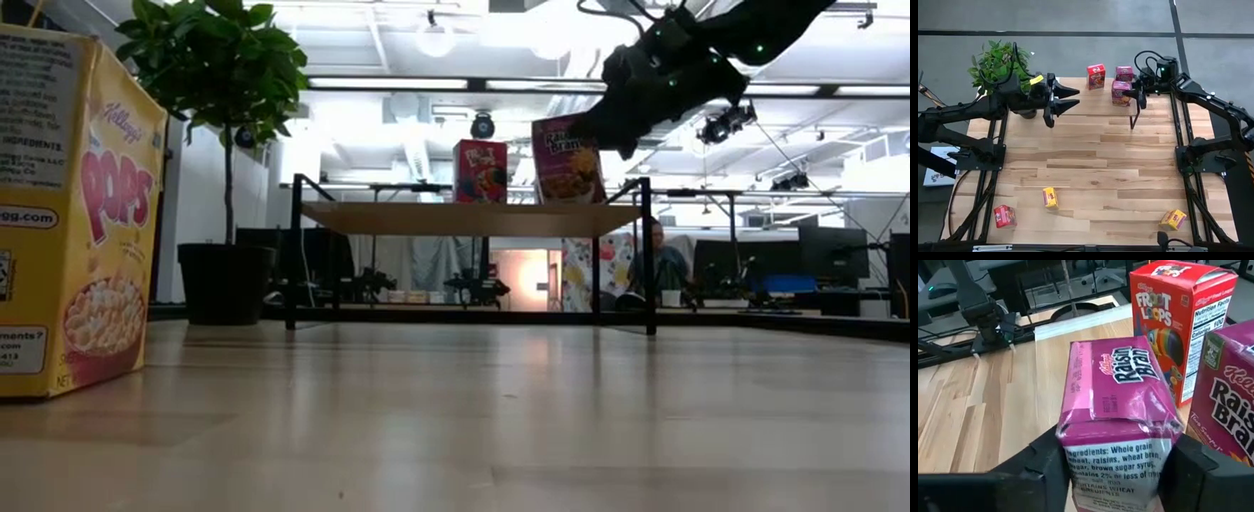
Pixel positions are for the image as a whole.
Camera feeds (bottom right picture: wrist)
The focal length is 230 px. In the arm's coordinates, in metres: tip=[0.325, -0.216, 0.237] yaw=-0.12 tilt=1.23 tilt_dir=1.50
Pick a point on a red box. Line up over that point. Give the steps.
Red box: pixel (1176, 316)
Spot straight below the gripper: (1111, 424)
Error right in the image ≈ 0.058 m
Error up in the image ≈ 0.098 m
Image right, in the arm's axes = (cos(yaw), sin(yaw)) = (cos(-0.12), sin(-0.12)) = (0.993, -0.120)
Image up, in the arm's axes = (-sin(yaw), cos(yaw)) = (0.120, 0.993)
Move = error right * image right + error up * image up = 0.058 * (0.993, -0.120) + 0.098 * (0.120, 0.993) = (0.069, 0.090) m
Target = tip + move = (0.325, -0.216) + (0.069, 0.090) = (0.394, -0.126) m
Length of the move = sqrt(0.069^2 + 0.090^2) = 0.113 m
Lined up before moving (within 0.02 m)? 0.113 >= 0.02, so no
